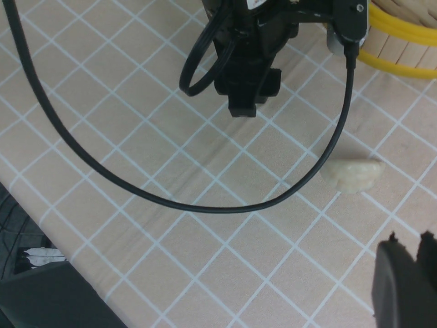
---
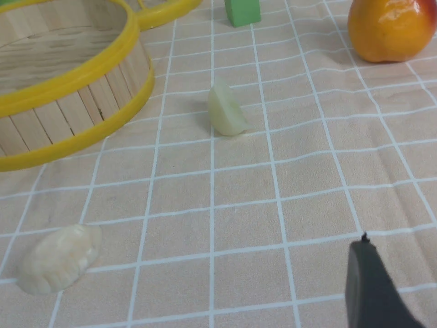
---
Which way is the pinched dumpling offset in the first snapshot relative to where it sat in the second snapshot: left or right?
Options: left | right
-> right
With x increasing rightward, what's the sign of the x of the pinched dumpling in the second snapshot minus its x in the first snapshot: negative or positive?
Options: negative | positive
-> negative
